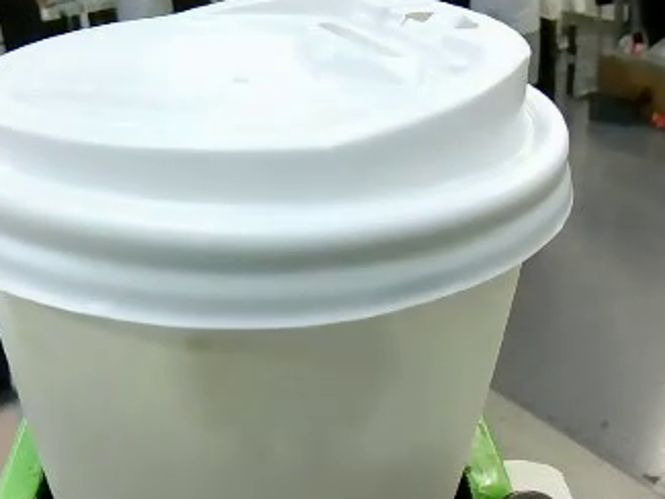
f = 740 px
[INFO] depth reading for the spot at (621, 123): 4.4 m
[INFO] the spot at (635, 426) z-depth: 2.1 m
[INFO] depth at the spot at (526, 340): 2.5 m
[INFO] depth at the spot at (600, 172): 3.7 m
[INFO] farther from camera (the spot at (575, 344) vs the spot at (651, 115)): The spot at (651, 115)
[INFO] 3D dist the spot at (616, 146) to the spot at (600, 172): 0.5 m
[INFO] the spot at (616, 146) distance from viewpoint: 4.1 m
